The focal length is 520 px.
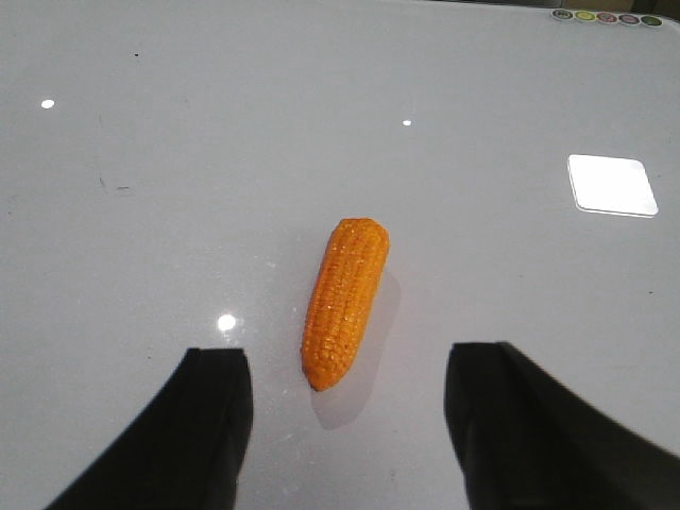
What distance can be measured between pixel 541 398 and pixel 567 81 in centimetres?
59.9

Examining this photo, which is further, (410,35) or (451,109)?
(410,35)

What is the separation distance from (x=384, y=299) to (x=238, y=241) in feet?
0.43

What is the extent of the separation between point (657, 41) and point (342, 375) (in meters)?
0.61

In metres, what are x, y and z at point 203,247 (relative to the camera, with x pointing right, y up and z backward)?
(-0.109, -0.004, -0.429)

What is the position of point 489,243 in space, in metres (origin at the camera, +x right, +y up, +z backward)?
(0.128, -0.001, -0.440)

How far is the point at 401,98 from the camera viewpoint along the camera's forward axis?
1.869 ft

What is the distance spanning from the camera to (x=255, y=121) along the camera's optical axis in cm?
53.6

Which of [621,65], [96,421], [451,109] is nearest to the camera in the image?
[96,421]

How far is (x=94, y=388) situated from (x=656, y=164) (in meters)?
0.53

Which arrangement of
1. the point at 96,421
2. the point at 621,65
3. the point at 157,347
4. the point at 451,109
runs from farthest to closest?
the point at 621,65 > the point at 451,109 > the point at 157,347 > the point at 96,421

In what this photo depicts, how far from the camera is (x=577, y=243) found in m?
0.44

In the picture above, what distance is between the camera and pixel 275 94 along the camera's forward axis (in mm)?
568

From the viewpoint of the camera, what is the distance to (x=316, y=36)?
25.43 inches

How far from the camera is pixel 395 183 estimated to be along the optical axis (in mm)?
484

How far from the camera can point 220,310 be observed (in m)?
0.39

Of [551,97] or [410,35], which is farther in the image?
[410,35]

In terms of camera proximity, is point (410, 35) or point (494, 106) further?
point (410, 35)

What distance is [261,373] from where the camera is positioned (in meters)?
0.36

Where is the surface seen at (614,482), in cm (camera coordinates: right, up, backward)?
(3.5, -3.0, -6.7)

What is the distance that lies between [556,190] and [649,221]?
0.265 ft

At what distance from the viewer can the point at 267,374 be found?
1.177 ft

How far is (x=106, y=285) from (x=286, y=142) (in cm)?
21.5
